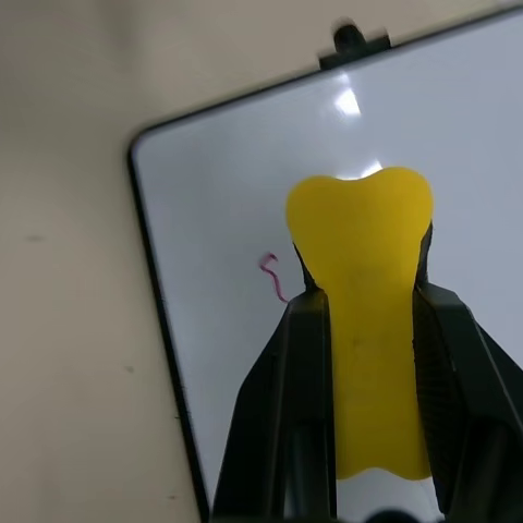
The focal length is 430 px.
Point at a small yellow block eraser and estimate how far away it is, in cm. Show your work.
Location: (361, 271)
Edge pixels: (359, 179), (359, 473)
Apparent size = 473 − 179 = 294 px
Real size ≈ 6.4 cm
Depth = focal length × real size ÷ apparent size = 430 × 6.4 ÷ 294 = 9.4 cm
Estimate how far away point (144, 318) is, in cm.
16.7
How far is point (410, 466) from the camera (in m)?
0.09
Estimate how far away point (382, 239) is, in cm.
9.7
